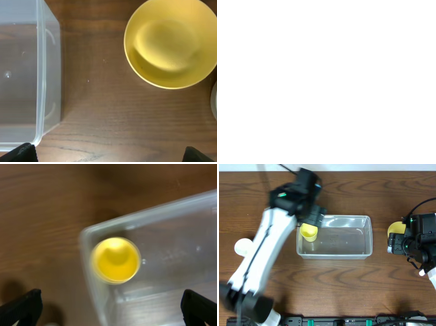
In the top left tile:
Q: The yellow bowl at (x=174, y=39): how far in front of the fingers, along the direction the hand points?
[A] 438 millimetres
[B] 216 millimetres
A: B
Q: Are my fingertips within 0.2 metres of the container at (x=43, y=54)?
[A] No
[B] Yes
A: B
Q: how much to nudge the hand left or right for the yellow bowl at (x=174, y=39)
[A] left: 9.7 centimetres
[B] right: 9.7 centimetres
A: B
